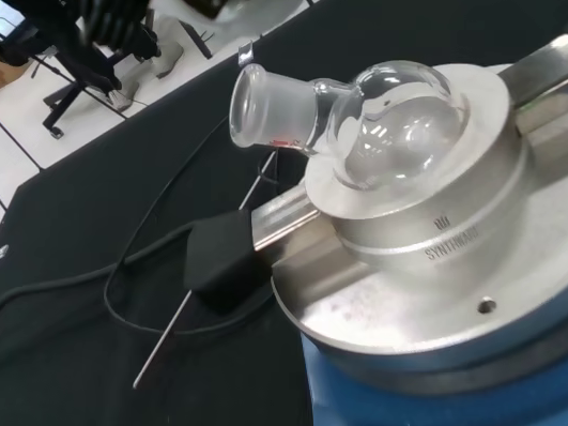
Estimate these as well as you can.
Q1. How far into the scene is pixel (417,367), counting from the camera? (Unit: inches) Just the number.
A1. 8.1

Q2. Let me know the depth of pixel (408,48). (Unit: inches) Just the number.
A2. 21.2

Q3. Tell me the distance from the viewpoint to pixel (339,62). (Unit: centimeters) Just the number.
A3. 58.5

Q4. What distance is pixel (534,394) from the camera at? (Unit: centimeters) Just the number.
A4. 19.9

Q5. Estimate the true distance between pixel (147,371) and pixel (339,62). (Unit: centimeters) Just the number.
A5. 32.1

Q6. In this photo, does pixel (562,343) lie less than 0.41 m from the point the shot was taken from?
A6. yes

